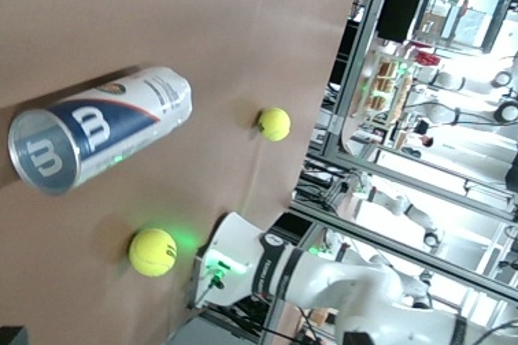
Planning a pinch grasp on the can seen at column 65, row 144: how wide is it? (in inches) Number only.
2.8
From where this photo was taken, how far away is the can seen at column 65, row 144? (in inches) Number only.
17.2
